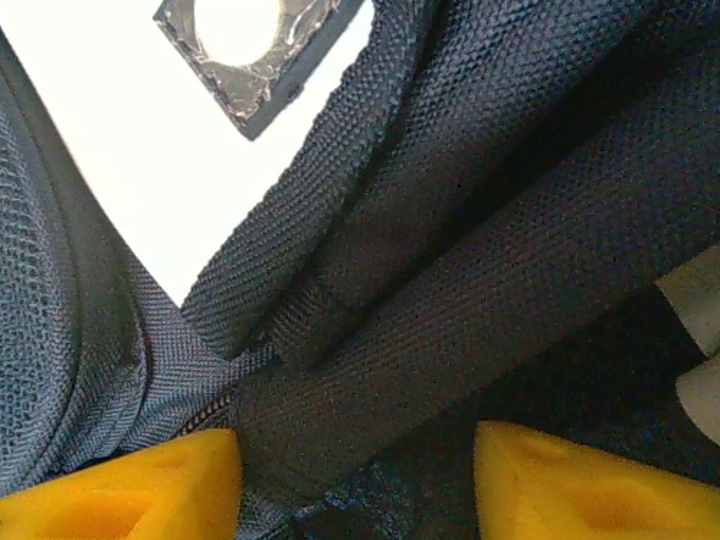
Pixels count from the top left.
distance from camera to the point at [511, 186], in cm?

7.1 centimeters

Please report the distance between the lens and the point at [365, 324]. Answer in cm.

7.7 centimeters

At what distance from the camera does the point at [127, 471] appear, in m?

0.074 meters

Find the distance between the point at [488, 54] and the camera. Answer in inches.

2.4 inches

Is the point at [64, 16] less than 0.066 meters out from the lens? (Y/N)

N

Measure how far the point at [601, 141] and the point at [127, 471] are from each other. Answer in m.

0.071 meters

